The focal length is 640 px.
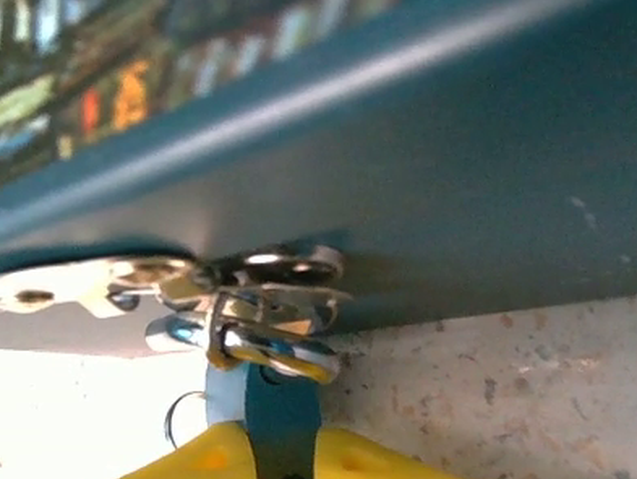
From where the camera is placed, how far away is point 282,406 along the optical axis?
94 mm

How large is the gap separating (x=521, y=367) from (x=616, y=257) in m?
0.031

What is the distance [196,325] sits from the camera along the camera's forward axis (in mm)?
80

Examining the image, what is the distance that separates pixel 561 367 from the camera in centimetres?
8.9

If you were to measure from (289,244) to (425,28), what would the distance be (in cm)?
2.8

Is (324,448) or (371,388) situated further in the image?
(371,388)

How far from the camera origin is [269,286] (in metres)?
0.067

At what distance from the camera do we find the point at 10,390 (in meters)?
0.170

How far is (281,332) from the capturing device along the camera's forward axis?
0.258 feet

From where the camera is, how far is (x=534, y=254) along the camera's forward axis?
2.54 inches

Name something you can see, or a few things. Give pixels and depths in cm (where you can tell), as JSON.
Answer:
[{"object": "key", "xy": [273, 416], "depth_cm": 9.2}, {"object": "counter", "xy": [600, 400], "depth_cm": 8.6}, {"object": "silvery hasp", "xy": [81, 283]}, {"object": "painted tin", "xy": [535, 75]}, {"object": "padlock", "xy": [273, 319], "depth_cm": 7.6}]

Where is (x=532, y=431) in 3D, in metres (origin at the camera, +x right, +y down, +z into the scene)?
(0.029, 0.026, 0.090)

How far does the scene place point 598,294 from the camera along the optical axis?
0.083 meters

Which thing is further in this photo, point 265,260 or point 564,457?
point 564,457

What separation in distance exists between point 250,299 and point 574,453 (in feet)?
0.161

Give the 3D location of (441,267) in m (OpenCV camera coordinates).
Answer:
(0.013, 0.003, 0.068)
